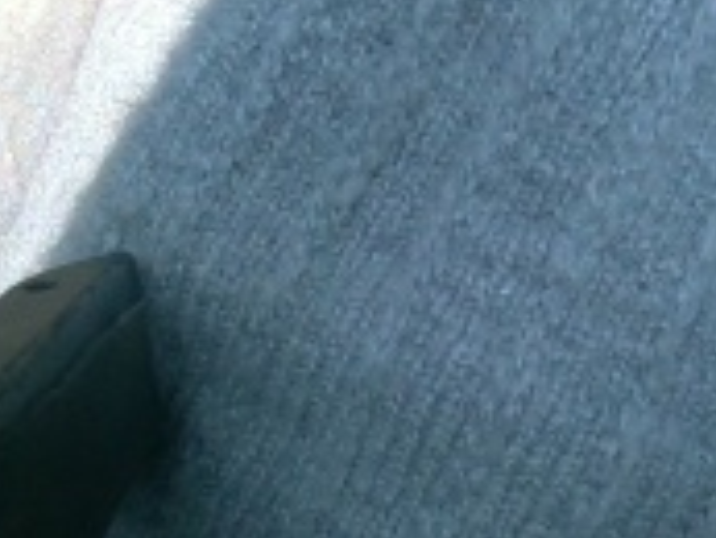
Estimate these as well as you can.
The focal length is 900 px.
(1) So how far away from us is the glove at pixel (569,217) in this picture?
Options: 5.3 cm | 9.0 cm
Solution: 9.0 cm
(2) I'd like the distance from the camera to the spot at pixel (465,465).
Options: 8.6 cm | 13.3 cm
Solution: 8.6 cm
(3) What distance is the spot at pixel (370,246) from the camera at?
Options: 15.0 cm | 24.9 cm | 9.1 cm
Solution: 9.1 cm
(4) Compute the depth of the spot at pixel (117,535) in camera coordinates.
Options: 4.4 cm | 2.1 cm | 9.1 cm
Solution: 9.1 cm
